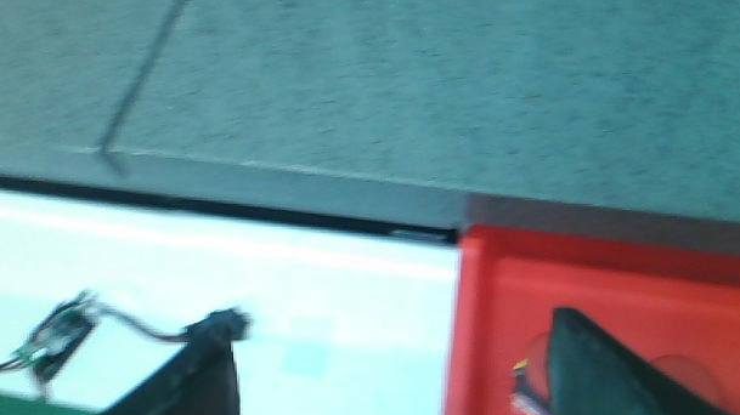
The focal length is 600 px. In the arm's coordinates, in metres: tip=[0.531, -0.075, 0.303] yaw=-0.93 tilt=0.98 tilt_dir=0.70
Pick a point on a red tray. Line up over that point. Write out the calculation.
Red tray: pixel (702, 308)
Where the gripper would land: below the image
Error right in the image ≈ 0.172 m
Error up in the image ≈ 0.124 m
Image right, in the arm's axes = (cos(yaw), sin(yaw)) = (cos(-0.93), sin(-0.93)) = (0.598, -0.802)
Image up, in the arm's axes = (-sin(yaw), cos(yaw)) = (0.802, 0.598)
Move = error right × image right + error up × image up = 0.172 × (0.598, -0.802) + 0.124 × (0.802, 0.598) = (0.202, -0.064) m
New position = tip + move = (0.531, -0.075) + (0.202, -0.064) = (0.733, -0.139) m
Length of the move = √(0.202² + (-0.064)²) = 0.212 m
Lined up to begin with (within 0.02 m)? 0.212 ≥ 0.02, so no
